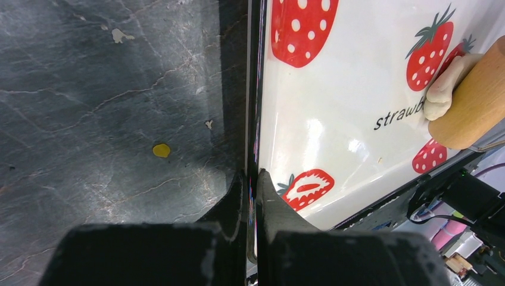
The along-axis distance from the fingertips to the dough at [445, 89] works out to 8.3 centimetres.
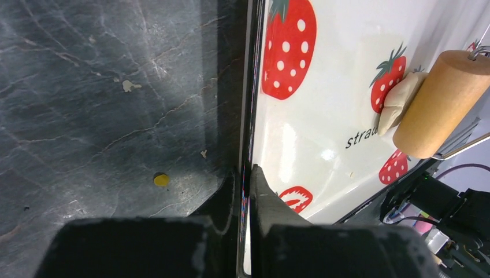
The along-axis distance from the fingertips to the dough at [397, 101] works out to 8.2 centimetres.
